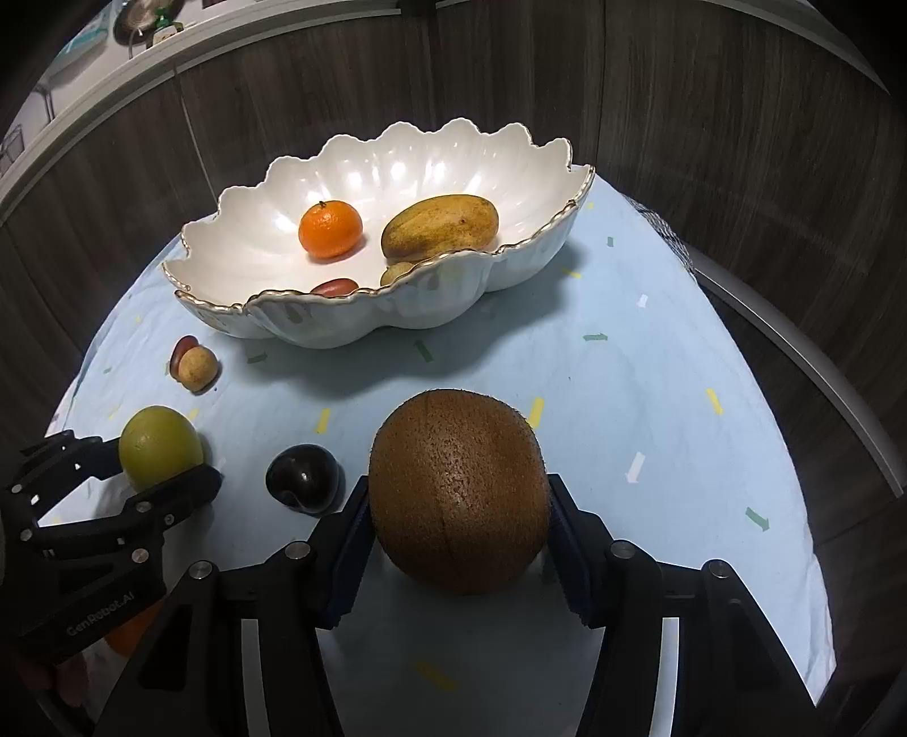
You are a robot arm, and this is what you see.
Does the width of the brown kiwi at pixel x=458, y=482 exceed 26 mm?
yes
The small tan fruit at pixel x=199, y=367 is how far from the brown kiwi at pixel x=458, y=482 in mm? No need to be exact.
174
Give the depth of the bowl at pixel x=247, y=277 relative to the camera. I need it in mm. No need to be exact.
211
